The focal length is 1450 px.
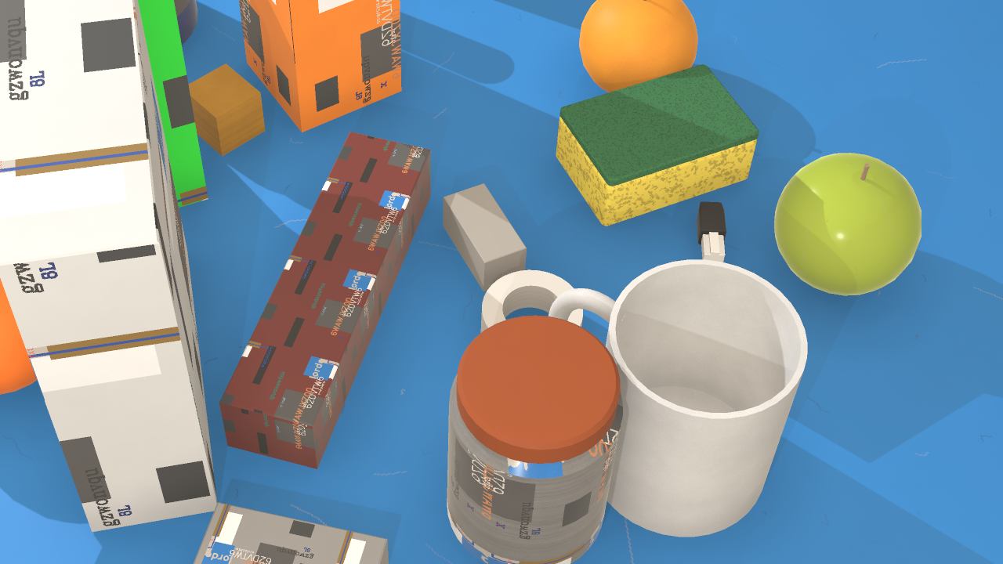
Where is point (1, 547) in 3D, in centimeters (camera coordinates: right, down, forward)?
(-23.7, 12.6, 68.9)

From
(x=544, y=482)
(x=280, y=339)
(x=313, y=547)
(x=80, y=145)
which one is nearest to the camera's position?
(x=80, y=145)

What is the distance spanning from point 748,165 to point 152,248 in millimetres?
410

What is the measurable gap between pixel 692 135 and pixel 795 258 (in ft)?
0.322

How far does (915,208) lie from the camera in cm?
76.9

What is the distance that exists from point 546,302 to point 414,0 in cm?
26.8

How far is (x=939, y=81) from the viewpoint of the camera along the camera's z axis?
921 mm

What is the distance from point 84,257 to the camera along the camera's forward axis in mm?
547

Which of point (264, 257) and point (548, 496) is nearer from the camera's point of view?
point (548, 496)

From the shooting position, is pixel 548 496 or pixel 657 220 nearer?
pixel 548 496

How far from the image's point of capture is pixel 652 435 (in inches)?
25.59

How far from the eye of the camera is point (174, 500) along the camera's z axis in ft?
2.264

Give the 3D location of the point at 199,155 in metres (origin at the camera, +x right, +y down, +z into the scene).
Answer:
(-0.167, -0.070, 0.804)

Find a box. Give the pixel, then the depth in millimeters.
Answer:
(327, 302), 739 millimeters

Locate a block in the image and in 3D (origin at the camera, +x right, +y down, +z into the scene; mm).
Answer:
[226, 109], at (-159, -100, 835)

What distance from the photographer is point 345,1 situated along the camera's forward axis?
0.815m

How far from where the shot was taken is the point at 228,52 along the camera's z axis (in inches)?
35.88

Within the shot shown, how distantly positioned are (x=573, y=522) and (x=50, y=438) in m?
0.270

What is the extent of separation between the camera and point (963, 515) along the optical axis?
0.721 metres
